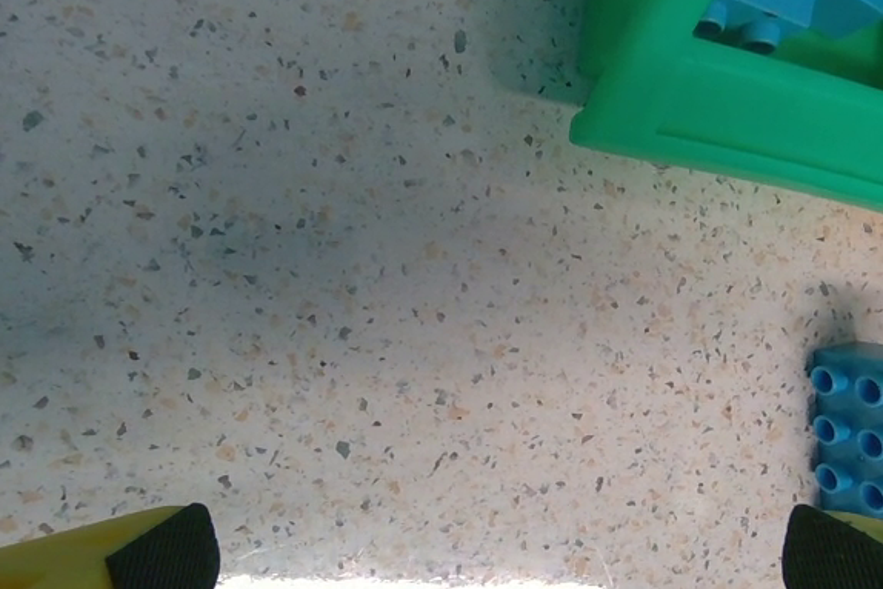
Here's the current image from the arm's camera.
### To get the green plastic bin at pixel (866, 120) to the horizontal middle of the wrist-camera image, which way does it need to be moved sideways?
Left

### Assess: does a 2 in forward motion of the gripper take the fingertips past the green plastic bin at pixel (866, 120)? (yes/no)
No

